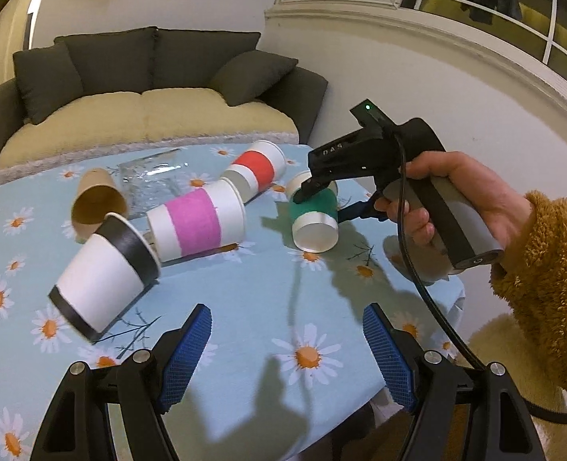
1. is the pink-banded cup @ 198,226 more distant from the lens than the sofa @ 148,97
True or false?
False.
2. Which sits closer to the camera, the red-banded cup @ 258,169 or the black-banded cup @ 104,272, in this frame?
That would be the black-banded cup.
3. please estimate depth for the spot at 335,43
Somewhere near 78.3 centimetres.
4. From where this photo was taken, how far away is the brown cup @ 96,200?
That's 22.2 centimetres.
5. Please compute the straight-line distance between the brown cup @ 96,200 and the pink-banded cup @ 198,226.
14.0 centimetres or so.
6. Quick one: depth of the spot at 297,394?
Somewhere near 16.9 centimetres.
